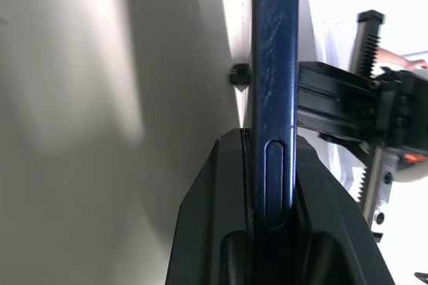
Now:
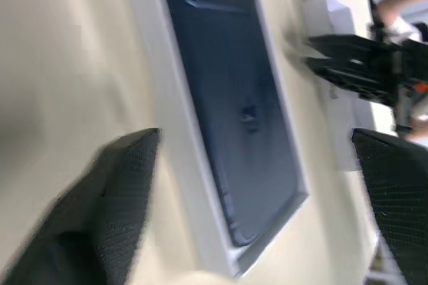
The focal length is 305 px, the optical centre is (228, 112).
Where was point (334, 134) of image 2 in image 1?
hidden
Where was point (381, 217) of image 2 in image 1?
on the gripper
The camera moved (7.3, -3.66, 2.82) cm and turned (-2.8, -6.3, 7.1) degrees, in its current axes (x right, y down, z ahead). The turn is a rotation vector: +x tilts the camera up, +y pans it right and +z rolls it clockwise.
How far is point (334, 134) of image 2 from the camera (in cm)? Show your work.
Match in image 1: hidden, so can't triangulate
Depth by eye ≈ 33.9 cm
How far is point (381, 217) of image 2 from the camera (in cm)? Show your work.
Match in image 1: it moves with the camera, so can't triangulate
Depth by eye ≈ 8.3 cm
